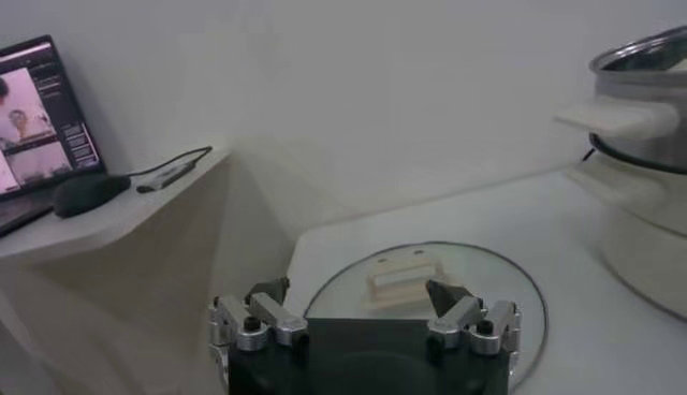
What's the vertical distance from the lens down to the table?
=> 301 millimetres.
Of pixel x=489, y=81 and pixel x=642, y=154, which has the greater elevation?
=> Pixel x=489, y=81.
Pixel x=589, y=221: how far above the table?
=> 0 millimetres.
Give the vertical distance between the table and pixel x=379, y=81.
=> 230 millimetres.
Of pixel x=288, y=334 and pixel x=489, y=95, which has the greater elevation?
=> Pixel x=288, y=334.
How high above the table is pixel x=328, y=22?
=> 340 millimetres.
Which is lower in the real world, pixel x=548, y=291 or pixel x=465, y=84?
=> Pixel x=548, y=291.
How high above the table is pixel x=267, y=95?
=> 261 millimetres.
